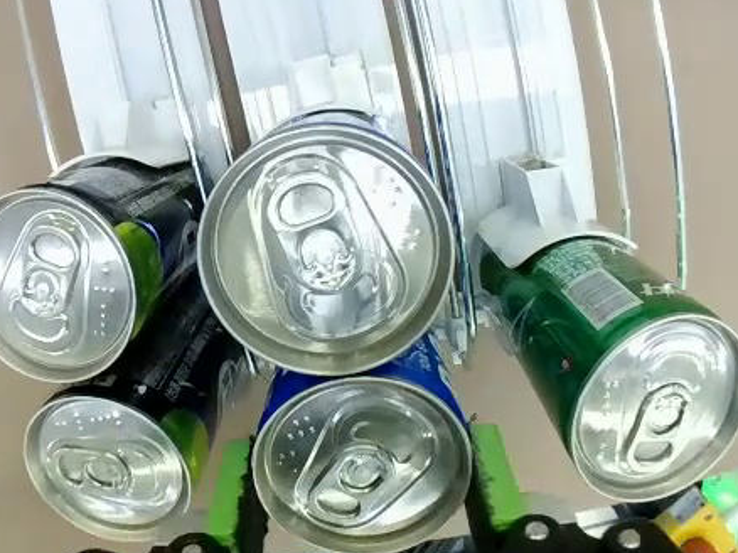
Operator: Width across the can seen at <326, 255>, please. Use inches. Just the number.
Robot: 2.0
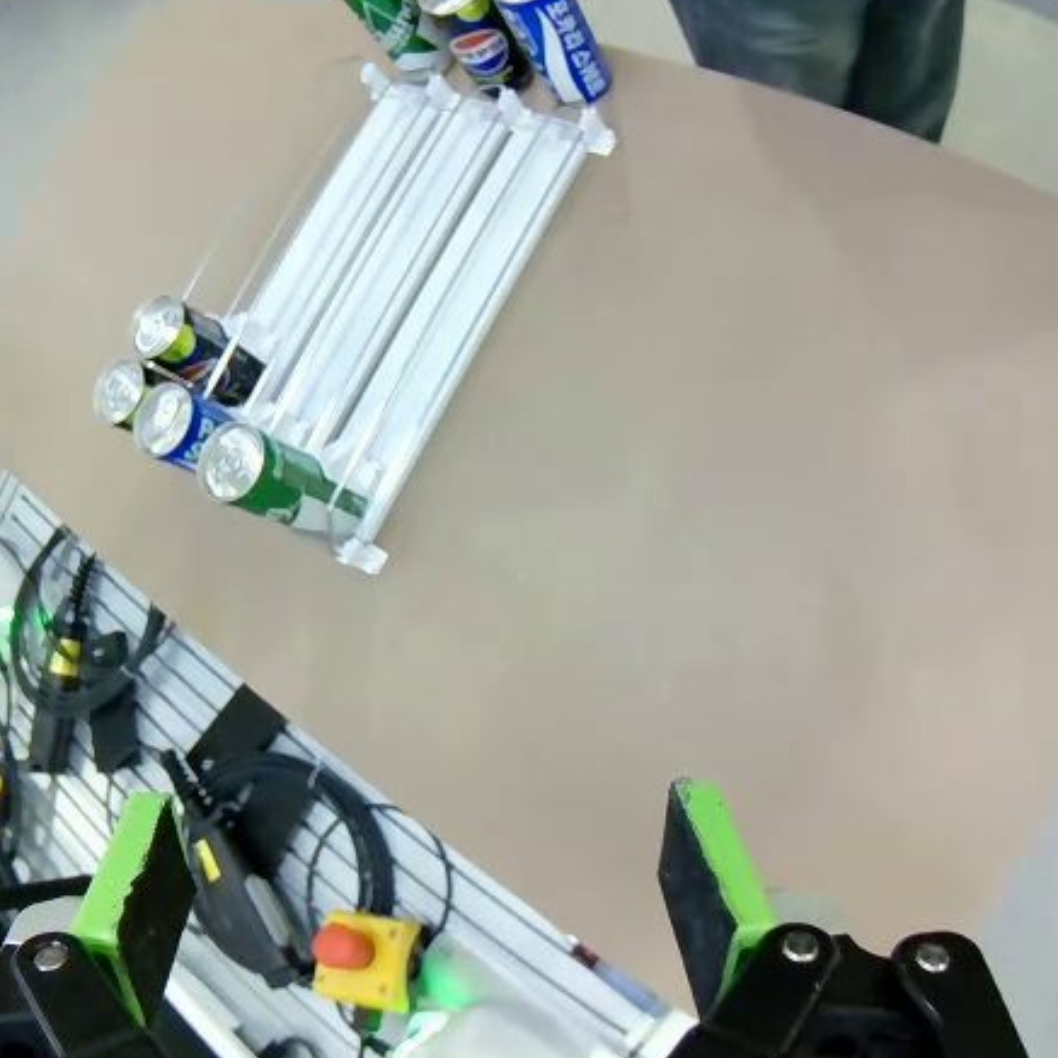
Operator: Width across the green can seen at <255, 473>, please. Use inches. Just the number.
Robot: 1.8
